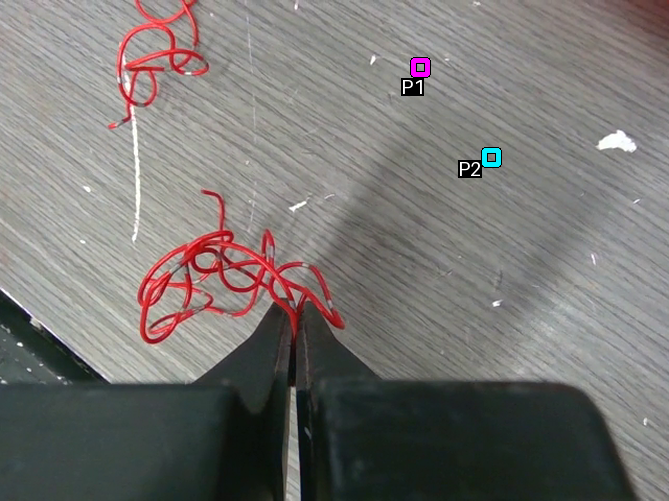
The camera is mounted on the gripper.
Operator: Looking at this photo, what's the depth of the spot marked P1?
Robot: I'd estimate 0.157 metres.
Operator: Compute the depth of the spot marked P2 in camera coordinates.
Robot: Roughly 0.156 metres from the viewpoint.
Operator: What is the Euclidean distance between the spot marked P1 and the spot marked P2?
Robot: Around 0.039 metres, point to point.
